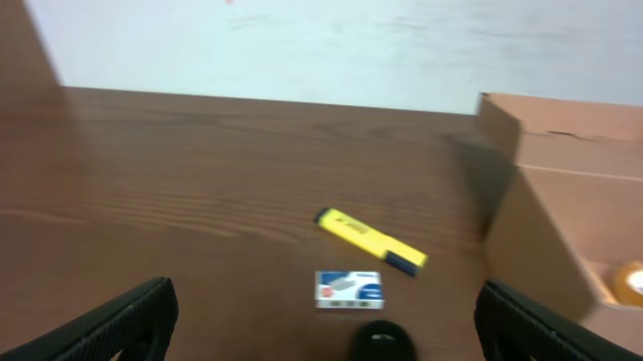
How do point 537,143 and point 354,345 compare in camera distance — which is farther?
point 537,143

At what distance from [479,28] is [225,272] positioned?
525mm

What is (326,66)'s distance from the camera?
57.7 cm

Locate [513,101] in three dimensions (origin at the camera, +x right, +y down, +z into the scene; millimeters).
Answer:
(225, -94, 384)

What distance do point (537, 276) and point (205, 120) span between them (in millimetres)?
496

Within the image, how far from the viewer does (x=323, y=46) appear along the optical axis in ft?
1.830

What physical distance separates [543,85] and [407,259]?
473 mm

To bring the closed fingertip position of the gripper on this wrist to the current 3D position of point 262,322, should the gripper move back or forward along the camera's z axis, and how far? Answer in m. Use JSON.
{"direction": "forward", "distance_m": 0.163}

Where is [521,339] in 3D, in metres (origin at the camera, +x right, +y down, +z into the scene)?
(0.045, 0.036, 0.074)

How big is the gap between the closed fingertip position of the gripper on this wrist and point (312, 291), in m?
0.199

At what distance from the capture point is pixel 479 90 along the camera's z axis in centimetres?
57.9

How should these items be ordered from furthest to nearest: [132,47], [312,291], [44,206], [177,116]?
[132,47]
[177,116]
[44,206]
[312,291]

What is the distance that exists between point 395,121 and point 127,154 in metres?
0.416

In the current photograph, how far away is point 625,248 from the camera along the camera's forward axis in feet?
1.019

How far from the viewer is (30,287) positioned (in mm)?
273

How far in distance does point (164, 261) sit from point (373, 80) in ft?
1.470

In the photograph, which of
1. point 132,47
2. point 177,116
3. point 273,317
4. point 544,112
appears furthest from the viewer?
point 132,47

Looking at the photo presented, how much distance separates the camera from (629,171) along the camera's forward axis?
286mm

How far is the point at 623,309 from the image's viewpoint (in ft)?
0.553

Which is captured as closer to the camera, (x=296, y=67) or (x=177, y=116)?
(x=177, y=116)

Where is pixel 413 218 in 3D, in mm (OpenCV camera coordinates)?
(100, 42, 366)

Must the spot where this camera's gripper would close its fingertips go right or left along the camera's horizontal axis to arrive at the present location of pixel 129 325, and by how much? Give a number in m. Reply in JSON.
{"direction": "left", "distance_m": 0.044}

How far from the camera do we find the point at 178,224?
0.342 m

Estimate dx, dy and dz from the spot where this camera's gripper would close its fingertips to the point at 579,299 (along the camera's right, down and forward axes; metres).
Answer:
(0.145, 0.033, 0.087)

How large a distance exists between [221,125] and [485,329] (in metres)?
0.501

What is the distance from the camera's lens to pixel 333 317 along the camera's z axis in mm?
264

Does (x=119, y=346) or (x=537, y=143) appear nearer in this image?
(x=119, y=346)
